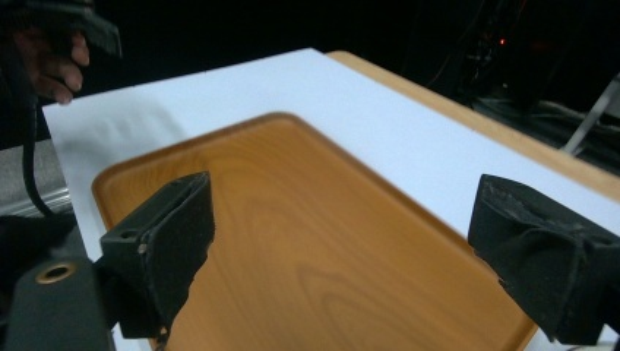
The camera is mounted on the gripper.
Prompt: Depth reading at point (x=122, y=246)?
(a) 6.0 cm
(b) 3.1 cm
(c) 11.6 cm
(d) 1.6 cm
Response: a

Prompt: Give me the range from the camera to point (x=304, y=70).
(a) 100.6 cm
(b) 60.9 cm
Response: b

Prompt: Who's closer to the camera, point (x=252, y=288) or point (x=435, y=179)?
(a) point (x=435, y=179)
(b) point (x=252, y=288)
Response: b

